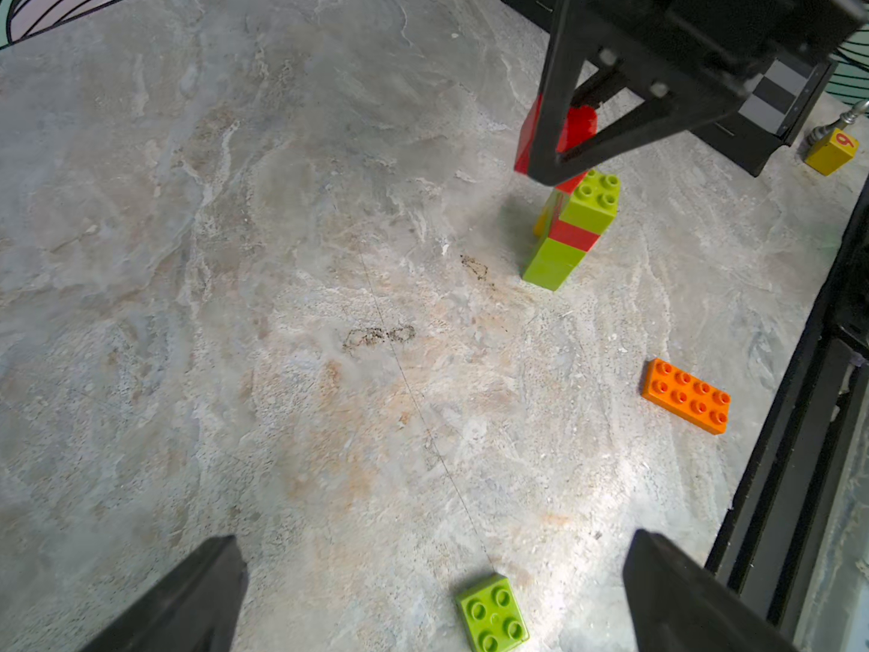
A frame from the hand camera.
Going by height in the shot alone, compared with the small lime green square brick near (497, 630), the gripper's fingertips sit higher.
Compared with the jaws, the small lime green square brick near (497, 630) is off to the right.
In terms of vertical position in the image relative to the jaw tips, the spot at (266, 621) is further down.
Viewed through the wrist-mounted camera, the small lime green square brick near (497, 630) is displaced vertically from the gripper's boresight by 6.9 inches down.
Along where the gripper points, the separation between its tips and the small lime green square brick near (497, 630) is 3.0 inches.
